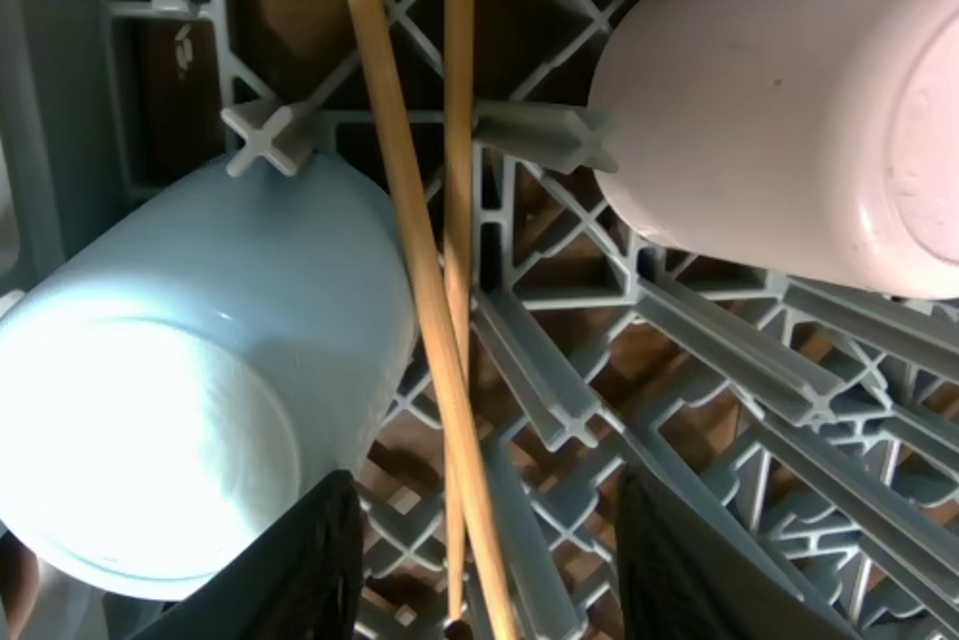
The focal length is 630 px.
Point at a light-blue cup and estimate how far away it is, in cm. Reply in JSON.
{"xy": [185, 373], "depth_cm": 8.7}
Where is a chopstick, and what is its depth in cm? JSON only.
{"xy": [460, 227], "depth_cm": 15.3}
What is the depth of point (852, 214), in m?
0.099
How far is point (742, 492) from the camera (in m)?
0.233
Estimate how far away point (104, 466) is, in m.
0.090
